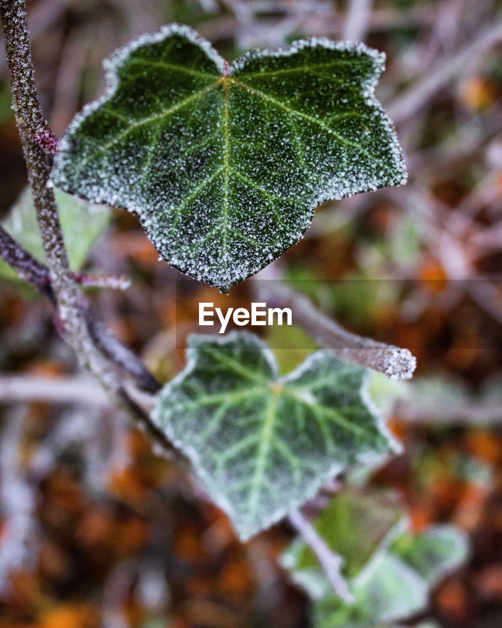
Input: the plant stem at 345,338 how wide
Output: 4 millimetres
